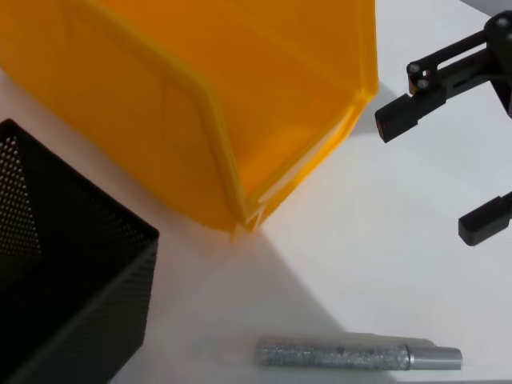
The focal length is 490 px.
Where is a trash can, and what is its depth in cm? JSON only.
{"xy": [201, 105], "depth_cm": 19.5}
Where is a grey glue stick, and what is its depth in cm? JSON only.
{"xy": [356, 354], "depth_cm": 25.3}
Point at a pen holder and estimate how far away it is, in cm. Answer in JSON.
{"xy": [65, 273], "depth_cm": 24.8}
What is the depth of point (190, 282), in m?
0.270
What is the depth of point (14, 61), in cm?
30.2
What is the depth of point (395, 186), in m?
0.345
